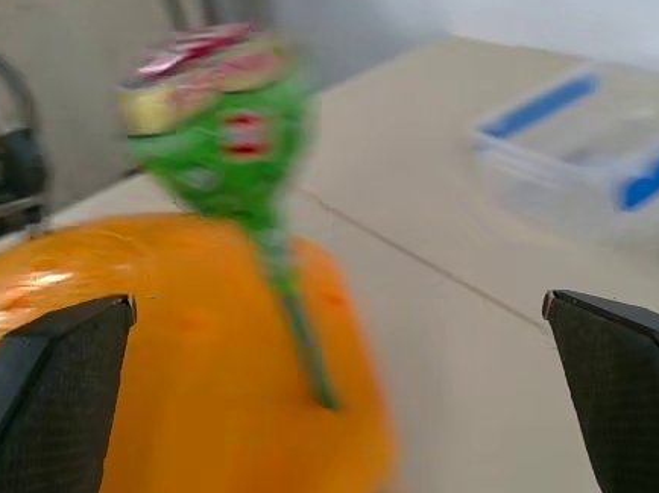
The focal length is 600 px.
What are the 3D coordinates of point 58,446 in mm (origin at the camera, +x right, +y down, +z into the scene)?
(-33, 24, 69)

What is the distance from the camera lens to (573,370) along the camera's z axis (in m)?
0.10

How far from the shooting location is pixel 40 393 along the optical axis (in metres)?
0.07

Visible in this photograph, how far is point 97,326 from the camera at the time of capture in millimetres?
85

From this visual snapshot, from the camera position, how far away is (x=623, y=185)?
399 mm

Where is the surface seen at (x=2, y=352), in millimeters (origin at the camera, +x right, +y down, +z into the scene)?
(-41, 13, 72)

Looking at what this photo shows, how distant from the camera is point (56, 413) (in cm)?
6.9

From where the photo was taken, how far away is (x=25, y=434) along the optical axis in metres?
0.06

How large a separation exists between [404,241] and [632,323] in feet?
1.32

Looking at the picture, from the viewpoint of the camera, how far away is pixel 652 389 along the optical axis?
0.238 feet

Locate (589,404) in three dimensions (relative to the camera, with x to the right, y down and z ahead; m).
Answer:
(0.039, 0.024, 0.089)

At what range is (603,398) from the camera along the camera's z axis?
85 millimetres

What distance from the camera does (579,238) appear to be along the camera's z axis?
42.5 centimetres
